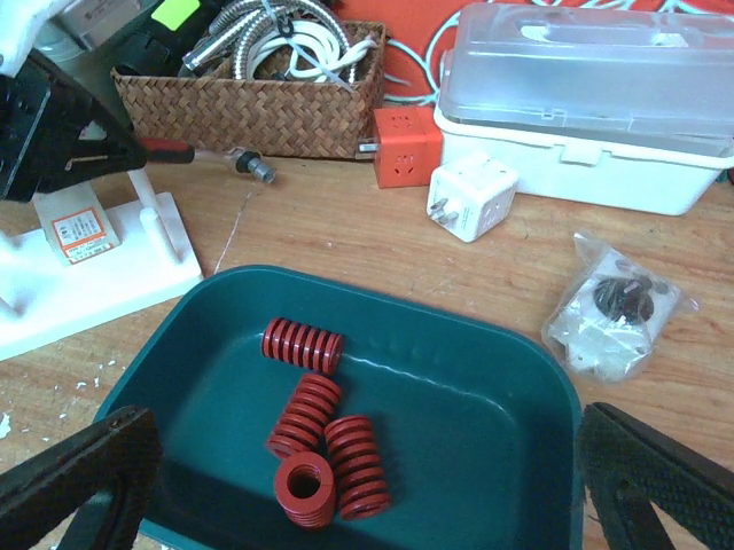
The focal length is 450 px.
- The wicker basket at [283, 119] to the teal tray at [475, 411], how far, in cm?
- A straight line from the wicker basket at [283, 119] to the teal tray at [475, 411] would be 32.5 centimetres long.
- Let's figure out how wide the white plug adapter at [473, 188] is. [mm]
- A gripper closing on the white plug adapter at [473, 188] needs an opening of about 81 millimetres.
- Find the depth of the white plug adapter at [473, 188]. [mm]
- In this image, the depth of the white plug adapter at [473, 188] is roughly 371 millimetres.
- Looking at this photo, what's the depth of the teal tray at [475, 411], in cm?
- From where the picture was taken, the teal tray at [475, 411] is about 29.8 centimetres away.
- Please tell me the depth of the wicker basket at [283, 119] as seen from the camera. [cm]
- The camera sees the wicker basket at [283, 119] at a depth of 44.3 centimetres.
